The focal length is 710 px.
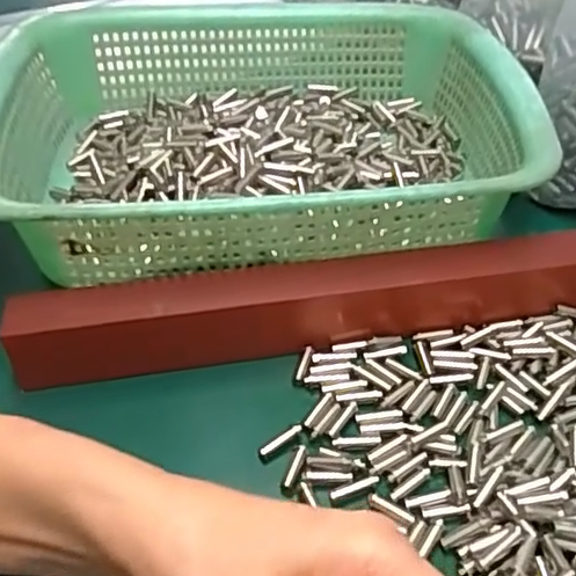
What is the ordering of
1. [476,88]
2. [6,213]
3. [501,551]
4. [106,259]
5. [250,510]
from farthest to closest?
1. [476,88]
2. [106,259]
3. [6,213]
4. [501,551]
5. [250,510]

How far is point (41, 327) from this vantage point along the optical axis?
319mm

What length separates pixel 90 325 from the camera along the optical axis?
1.056 feet

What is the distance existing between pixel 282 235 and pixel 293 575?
179 millimetres

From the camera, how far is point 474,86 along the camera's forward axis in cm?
44.2

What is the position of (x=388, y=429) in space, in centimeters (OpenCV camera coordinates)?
(4.5, 6.3, 31.2)

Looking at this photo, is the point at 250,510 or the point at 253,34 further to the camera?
the point at 253,34

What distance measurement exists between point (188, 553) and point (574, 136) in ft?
1.02

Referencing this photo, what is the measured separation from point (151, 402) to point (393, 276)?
12.8 centimetres

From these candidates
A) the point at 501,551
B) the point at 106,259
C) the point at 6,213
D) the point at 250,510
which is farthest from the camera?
the point at 106,259

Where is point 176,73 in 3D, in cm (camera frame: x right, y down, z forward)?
(-7.4, -14.5, 48.9)

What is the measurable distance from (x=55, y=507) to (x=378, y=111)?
349 mm

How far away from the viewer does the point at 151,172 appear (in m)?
0.40

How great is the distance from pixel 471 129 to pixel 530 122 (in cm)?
8.5

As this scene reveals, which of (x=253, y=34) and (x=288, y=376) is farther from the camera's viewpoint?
(x=253, y=34)

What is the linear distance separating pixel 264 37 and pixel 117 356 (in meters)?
0.26

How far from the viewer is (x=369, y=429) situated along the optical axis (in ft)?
1.03

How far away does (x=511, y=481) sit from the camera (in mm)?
282

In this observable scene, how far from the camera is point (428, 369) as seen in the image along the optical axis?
337 mm

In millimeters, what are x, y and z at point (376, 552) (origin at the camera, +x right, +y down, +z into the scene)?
(26, 78, 209)

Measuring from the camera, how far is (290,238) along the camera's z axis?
350mm

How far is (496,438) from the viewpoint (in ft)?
0.99

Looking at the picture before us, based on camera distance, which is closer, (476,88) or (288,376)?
(288,376)
